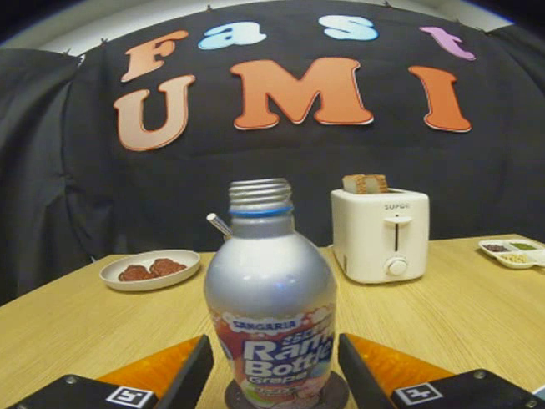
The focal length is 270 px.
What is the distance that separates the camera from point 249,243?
118mm

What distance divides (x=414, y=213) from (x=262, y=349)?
0.295 m

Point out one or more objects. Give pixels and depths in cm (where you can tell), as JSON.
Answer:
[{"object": "uncapped silver metal bottle", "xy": [269, 293], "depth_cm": 10.4}, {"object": "wooden table", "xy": [476, 318]}]

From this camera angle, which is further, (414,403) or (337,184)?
(337,184)

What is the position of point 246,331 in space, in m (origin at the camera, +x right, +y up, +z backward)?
(-0.011, -0.063, -0.106)

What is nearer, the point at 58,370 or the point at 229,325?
the point at 229,325

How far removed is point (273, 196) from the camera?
0.118 m

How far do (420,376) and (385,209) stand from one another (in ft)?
0.890

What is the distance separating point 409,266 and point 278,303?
0.288m

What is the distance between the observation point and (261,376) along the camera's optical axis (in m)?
0.111

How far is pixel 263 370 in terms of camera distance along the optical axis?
11.0 cm

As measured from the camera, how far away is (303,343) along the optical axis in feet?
0.356

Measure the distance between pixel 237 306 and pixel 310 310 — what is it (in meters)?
0.031

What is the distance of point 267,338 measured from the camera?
0.105m

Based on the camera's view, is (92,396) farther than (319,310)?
No

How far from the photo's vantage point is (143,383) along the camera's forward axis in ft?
0.252

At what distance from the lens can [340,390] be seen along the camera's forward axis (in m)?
0.138

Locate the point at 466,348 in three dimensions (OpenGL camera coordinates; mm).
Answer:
(175, -135, -163)
